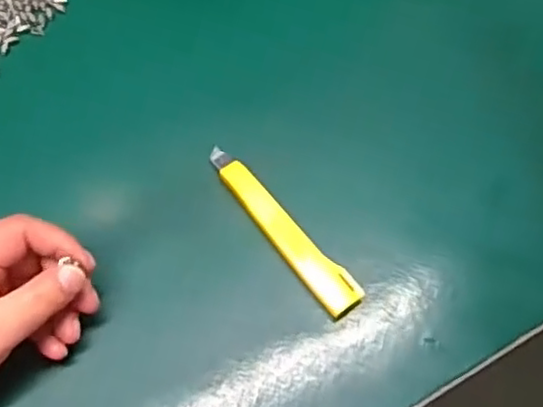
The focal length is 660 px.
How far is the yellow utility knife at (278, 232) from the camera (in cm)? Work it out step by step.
Opposite edges: (215, 146), (352, 309)
Actual size across the line of sight ≈ 12.6 cm
Size in the image = √((352 - 215)² + (309 - 146)²) = 213 px
Depth = focal length × actual size / size in the image = 660 × 12.6 / 213 = 39.0 cm
